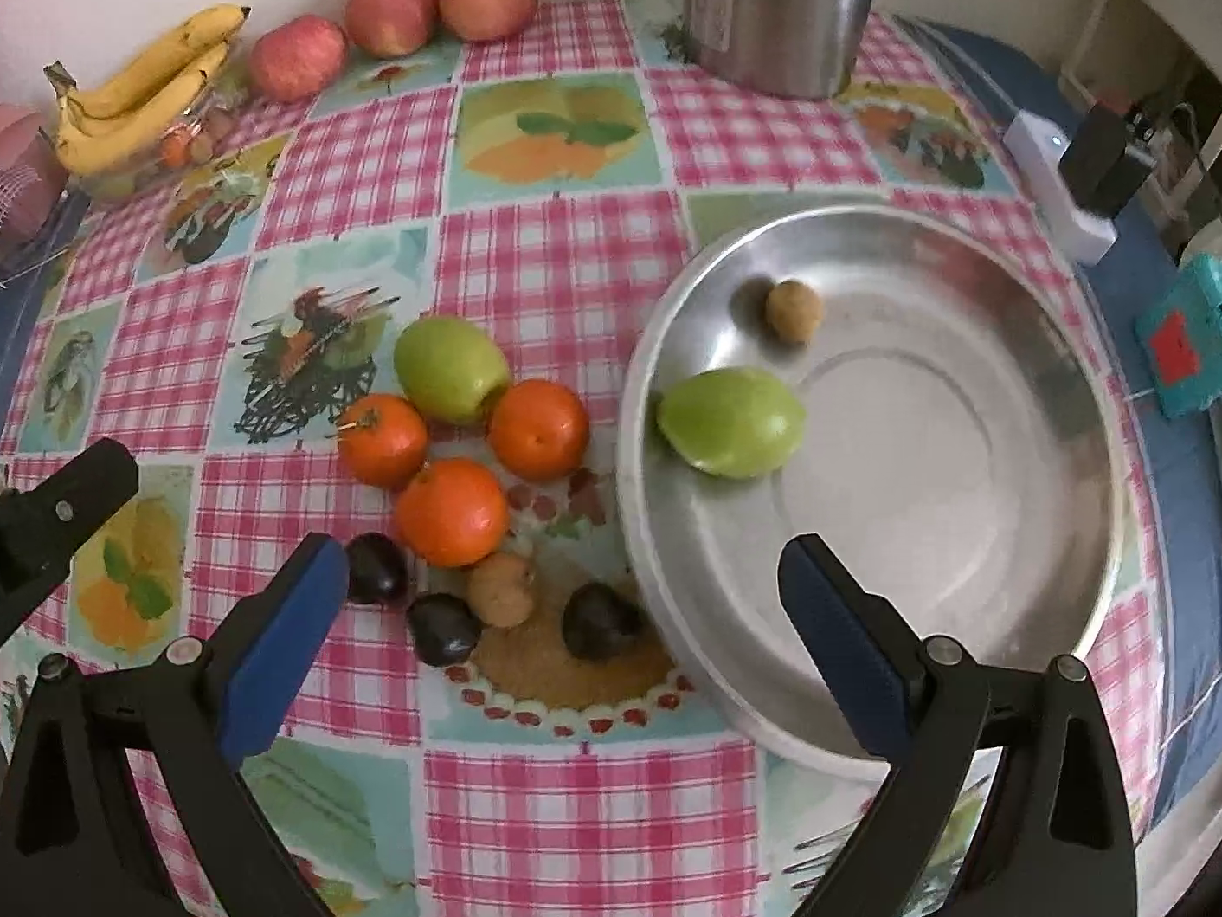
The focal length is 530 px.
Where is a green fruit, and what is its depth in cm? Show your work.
Position in the image: (731, 422)
Endpoints: (731, 368), (731, 478)
Size in pixels = 478 - 368 = 110 px
Physical size ≈ 3.8 cm
Depth = focal length * physical size / size in pixels = 530 * 3.8 / 110 = 18.3 cm
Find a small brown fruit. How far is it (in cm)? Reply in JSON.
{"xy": [794, 312], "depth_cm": 20.0}
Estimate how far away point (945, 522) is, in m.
0.174
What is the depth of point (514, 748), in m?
0.163
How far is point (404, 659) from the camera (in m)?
0.180
